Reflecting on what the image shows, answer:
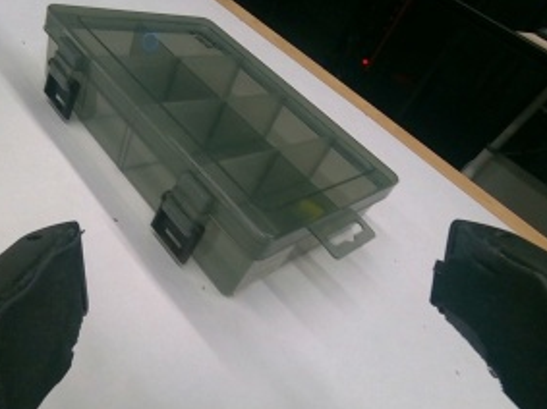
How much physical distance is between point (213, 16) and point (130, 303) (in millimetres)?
414

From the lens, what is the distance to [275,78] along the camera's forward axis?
0.306m

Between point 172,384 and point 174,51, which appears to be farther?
point 174,51

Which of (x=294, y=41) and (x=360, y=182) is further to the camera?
(x=294, y=41)

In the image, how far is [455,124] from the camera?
1.896 meters

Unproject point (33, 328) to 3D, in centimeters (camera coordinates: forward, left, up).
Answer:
(6.6, 4.0, -2.1)

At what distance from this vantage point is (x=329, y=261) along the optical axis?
0.255 meters

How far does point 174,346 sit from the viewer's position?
6.65 inches

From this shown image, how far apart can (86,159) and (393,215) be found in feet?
0.739

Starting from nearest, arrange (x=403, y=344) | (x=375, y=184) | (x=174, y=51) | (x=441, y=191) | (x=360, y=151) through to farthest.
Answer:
(x=403, y=344) < (x=375, y=184) < (x=360, y=151) < (x=174, y=51) < (x=441, y=191)

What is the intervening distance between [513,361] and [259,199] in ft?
0.399

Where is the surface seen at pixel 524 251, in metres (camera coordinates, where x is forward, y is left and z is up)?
(0.084, -0.047, -0.009)

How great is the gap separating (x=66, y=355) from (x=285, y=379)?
12.1cm

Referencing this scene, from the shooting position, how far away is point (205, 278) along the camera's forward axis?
20.2 cm

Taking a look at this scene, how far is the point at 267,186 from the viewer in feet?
0.815

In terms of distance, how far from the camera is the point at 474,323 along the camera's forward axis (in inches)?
3.59

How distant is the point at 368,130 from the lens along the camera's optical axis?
433mm

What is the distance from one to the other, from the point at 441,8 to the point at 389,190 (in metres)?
0.995

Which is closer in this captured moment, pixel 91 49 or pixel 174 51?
pixel 91 49

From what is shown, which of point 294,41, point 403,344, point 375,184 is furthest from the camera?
point 294,41

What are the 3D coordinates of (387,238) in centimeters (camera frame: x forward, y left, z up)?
(30.4, -7.9, -2.4)

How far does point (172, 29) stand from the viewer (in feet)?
1.003

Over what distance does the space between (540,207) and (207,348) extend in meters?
1.678
